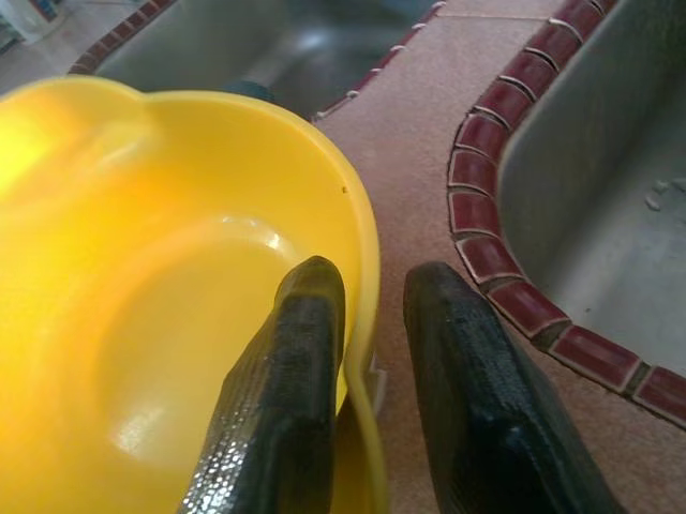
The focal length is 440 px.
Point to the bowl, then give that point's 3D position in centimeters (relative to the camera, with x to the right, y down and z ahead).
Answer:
[138,289], at (-7.8, 1.6, 16.4)

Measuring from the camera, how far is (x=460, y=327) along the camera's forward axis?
71mm

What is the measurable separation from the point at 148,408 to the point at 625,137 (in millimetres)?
290

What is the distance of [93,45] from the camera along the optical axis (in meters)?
0.484

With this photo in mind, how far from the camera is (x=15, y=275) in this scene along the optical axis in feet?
0.497

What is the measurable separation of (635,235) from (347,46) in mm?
420

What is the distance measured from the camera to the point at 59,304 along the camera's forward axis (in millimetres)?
158

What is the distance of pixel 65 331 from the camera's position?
157 mm

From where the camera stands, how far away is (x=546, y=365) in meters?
0.111

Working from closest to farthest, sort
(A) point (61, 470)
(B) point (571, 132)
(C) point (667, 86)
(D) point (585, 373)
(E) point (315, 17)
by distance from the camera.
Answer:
(D) point (585, 373) → (A) point (61, 470) → (B) point (571, 132) → (C) point (667, 86) → (E) point (315, 17)

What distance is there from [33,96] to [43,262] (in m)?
0.058

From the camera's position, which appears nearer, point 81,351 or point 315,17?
point 81,351

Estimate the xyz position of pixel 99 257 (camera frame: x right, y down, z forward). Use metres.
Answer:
(-0.092, 0.003, 0.163)

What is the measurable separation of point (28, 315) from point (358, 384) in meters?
0.140

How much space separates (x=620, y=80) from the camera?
221 millimetres

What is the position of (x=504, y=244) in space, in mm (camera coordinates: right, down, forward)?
(54, -1, 145)

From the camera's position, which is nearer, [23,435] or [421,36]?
[23,435]

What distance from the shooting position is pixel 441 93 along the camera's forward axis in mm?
187
